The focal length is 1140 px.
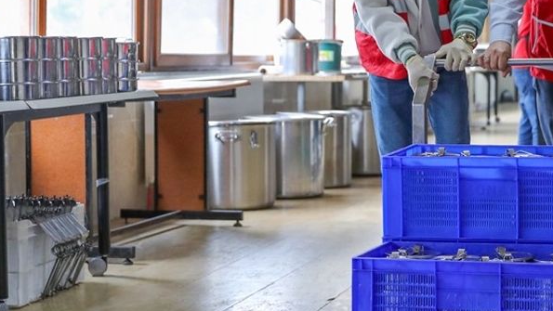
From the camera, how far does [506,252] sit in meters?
2.78

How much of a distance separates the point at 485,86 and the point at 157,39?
15075 mm

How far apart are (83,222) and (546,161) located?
256cm

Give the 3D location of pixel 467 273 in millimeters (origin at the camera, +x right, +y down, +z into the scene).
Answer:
(445, 276, 2645)

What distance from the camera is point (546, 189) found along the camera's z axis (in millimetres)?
2757

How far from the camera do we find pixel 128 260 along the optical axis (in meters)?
5.09

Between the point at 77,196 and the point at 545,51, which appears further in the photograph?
the point at 77,196

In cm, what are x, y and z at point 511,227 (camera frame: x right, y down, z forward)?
(58, 18, 277)

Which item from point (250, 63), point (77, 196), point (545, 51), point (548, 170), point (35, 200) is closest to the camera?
point (548, 170)

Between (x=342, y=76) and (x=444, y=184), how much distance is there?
502 cm

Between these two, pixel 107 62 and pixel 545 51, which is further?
pixel 107 62

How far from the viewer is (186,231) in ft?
19.8

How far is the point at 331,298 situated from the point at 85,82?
128cm

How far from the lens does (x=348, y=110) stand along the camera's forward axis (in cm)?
869

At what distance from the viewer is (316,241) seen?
562cm

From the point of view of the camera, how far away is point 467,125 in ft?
11.1

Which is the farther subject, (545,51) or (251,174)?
(251,174)

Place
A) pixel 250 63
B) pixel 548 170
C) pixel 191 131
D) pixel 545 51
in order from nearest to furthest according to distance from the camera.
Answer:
pixel 548 170
pixel 545 51
pixel 191 131
pixel 250 63

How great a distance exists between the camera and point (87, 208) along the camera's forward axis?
493 cm

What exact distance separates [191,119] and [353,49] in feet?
20.6

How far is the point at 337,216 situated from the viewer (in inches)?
258

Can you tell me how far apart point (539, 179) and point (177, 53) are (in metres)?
5.08

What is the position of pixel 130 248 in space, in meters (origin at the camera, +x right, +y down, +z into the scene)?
(-0.64, 0.41, 5.08)
